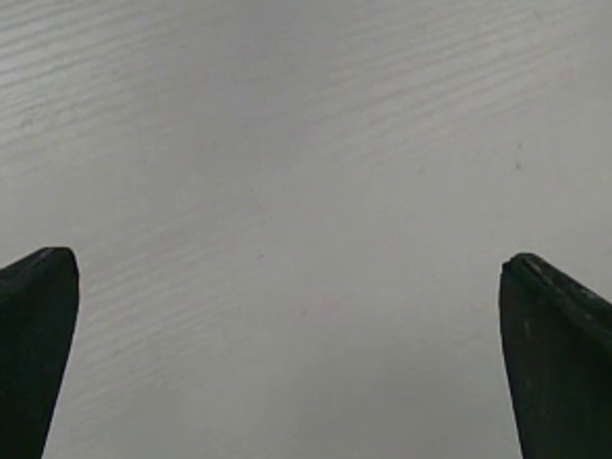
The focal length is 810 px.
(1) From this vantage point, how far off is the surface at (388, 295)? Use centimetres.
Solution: 30.5 cm
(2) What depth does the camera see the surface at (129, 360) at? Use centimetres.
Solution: 28.9 cm
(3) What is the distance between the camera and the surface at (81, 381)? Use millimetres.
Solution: 287 mm
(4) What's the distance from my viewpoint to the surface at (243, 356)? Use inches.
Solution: 11.7 in
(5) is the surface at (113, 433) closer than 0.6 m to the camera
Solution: yes
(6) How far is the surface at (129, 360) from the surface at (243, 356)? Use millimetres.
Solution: 40 mm
